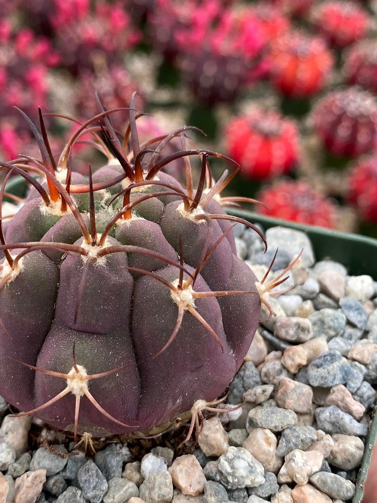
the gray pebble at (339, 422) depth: 17.3 centimeters
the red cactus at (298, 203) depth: 29.3 centimeters
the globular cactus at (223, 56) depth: 34.8 centimeters
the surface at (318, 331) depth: 19.1 centimeters
